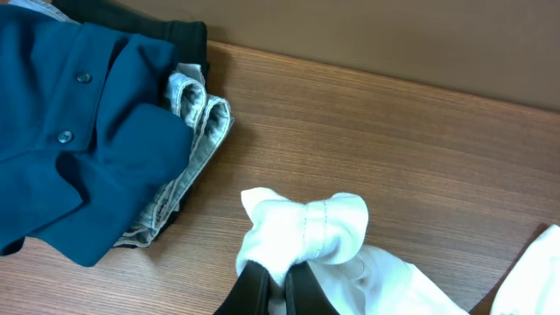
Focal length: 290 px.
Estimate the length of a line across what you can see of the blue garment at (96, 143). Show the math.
Physical size: about 22.9 cm
Edge pixels: (96, 25), (96, 262)
Size in pixels = 262 - 25 = 237 px
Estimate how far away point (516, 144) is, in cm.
40.2
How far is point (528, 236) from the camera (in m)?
0.36
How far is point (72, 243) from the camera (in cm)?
23.1
